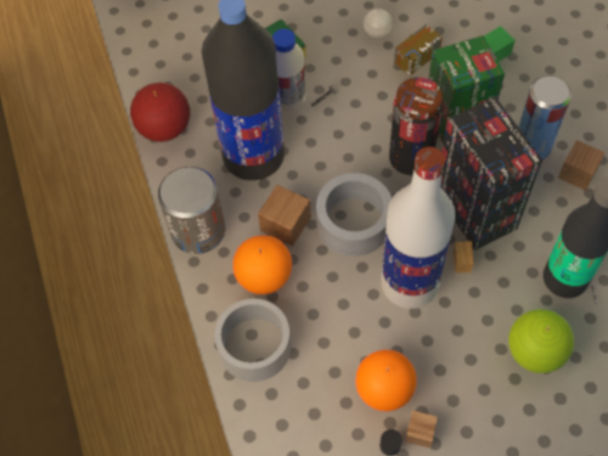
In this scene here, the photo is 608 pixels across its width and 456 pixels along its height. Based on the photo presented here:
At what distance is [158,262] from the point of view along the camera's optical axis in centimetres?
206.6

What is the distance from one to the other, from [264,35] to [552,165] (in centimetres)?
46.1

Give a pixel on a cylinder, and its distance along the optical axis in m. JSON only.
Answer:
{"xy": [390, 442], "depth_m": 1.108}

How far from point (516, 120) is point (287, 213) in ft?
1.211

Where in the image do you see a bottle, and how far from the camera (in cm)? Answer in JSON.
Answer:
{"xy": [245, 91], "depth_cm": 112.7}

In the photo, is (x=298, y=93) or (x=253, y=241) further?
(x=298, y=93)

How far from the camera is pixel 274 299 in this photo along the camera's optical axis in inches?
48.21

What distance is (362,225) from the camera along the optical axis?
1271mm

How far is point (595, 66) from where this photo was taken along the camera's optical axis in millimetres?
1383

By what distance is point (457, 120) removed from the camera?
1132 mm

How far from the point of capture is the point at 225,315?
116.5 cm

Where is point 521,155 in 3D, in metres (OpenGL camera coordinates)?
(0.255, 0.086, -1.107)

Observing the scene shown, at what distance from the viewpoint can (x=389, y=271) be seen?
1.153 meters

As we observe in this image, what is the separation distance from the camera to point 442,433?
113.6 centimetres

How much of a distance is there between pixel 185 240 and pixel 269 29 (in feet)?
1.202

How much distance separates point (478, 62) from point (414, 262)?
1.010ft

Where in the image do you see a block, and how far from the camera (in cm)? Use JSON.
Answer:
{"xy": [463, 257], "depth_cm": 121.5}

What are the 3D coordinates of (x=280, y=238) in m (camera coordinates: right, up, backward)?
(-0.031, -0.014, -1.258)
